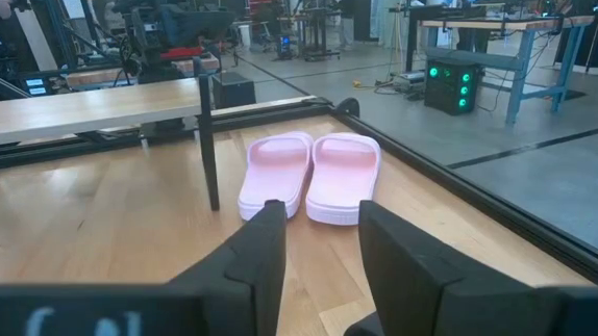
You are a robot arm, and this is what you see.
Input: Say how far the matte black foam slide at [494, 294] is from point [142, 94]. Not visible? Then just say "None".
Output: None
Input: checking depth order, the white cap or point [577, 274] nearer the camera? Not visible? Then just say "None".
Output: None
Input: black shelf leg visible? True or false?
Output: true
